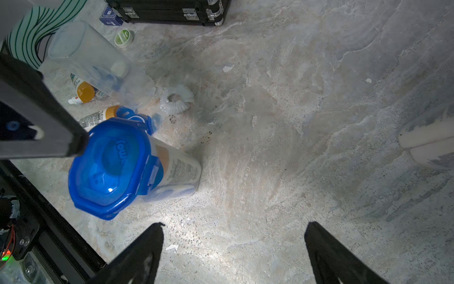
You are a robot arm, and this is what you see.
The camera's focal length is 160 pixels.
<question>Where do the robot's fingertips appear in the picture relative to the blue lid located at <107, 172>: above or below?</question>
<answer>Below</answer>
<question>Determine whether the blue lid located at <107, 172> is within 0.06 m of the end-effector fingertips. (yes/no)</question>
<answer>No</answer>
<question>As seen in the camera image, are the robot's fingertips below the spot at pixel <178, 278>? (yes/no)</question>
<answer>No</answer>
